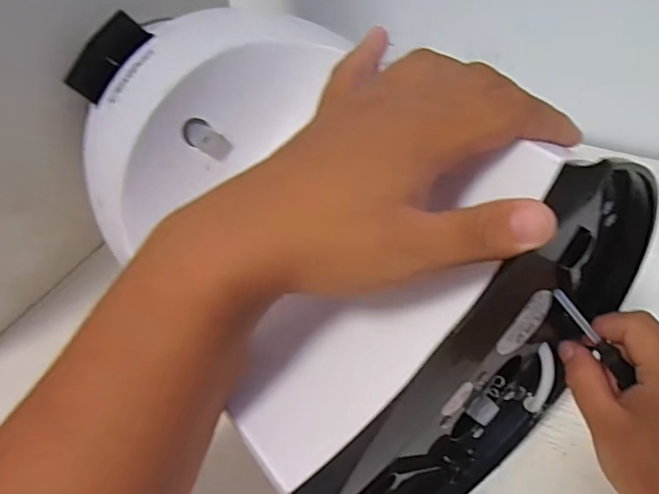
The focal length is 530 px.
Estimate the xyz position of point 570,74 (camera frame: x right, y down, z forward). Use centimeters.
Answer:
(47.2, -33.3, 100.1)

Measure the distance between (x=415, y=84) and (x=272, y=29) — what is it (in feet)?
0.387

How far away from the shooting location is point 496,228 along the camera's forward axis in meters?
0.168

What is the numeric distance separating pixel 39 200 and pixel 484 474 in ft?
1.175

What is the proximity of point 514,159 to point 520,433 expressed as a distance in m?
0.192

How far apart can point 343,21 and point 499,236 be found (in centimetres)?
56.5

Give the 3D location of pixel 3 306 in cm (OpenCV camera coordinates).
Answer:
(-22.7, 4.3, 39.6)

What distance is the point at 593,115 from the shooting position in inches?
41.40

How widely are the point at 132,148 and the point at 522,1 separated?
0.951m

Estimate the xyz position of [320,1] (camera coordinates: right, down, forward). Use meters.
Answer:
(-0.007, -0.284, 0.638)

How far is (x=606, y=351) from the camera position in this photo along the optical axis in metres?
0.256

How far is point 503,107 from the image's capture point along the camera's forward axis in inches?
7.48

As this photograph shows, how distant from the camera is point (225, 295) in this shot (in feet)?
0.578

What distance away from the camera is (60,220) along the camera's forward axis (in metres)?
0.426

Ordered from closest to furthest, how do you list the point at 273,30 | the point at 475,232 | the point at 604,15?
the point at 475,232 < the point at 273,30 < the point at 604,15

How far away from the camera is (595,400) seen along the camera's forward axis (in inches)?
10.19

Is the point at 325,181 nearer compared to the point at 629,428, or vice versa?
the point at 325,181

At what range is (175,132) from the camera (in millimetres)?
272

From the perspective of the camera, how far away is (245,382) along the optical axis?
0.226 metres

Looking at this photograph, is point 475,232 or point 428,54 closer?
point 475,232

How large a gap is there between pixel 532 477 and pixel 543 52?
35.81 inches

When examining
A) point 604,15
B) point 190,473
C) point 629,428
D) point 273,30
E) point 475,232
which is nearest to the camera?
point 475,232

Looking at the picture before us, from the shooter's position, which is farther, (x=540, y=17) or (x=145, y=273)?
(x=540, y=17)
